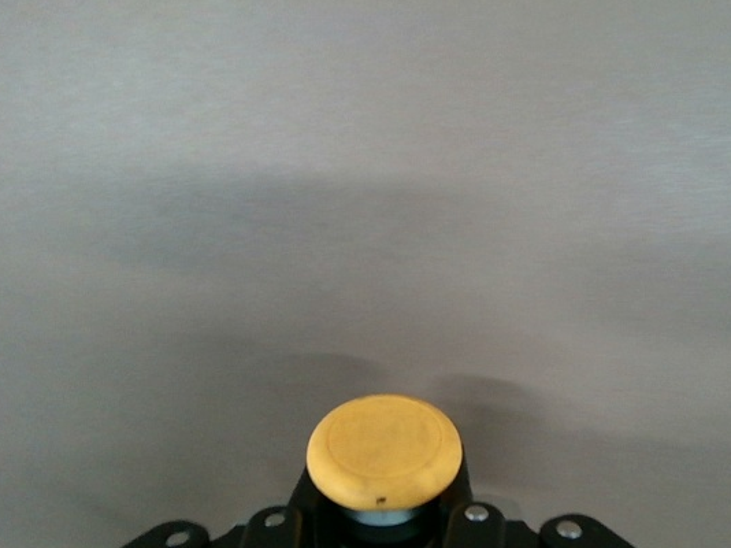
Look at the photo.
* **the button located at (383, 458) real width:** 1.5 in
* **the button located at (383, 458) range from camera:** 5.0 in
